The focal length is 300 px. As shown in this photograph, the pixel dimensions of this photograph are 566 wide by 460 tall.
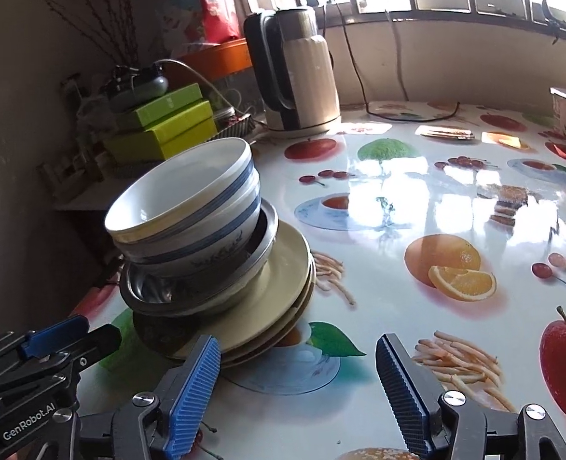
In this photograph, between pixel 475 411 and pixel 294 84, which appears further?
pixel 294 84

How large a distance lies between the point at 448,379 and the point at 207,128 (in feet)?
1.95

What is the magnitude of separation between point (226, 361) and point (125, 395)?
10.4 cm

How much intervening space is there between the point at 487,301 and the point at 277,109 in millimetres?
407

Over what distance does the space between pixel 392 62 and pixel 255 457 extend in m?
0.75

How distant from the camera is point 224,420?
15.5cm

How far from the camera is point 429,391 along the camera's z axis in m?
0.07

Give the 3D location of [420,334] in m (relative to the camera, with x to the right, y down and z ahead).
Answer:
(0.089, 0.066, 0.169)

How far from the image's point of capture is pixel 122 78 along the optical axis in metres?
0.52

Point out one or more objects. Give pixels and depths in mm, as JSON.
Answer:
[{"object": "round table", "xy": [441, 223], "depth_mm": 247}, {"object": "kettle", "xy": [296, 74], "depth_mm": 447}, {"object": "steel dish", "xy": [161, 291], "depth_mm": 203}]

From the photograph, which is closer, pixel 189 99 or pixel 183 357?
pixel 183 357

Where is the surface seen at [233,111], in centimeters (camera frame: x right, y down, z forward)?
(-11.3, -26.9, 62.8)

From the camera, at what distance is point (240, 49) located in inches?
23.63

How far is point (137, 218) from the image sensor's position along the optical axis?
195mm

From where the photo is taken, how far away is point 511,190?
0.26m

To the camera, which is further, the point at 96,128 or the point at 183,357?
the point at 96,128

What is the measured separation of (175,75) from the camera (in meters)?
0.58

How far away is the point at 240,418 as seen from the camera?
154 millimetres
